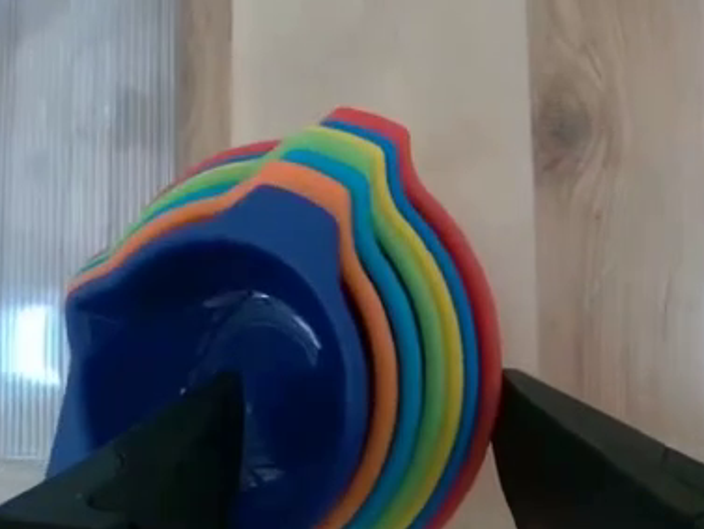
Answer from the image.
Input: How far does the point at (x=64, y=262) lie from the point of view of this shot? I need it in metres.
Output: ~0.203 metres
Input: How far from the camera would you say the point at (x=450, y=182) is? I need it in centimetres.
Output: ~16.6 centimetres
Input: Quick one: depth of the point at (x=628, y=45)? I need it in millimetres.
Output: ~157 millimetres
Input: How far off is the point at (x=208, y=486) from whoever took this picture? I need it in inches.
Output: ~3.1 inches
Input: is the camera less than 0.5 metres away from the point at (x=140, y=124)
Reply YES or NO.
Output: YES
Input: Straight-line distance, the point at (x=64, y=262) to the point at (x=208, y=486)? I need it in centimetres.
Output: ~15.2 centimetres
